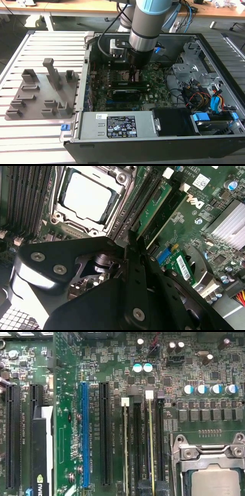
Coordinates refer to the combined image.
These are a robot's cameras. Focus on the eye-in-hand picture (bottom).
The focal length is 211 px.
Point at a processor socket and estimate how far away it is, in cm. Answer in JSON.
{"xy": [214, 480], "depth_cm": 18.6}
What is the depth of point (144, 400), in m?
0.190
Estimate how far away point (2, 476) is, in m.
0.186
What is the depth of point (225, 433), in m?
0.195
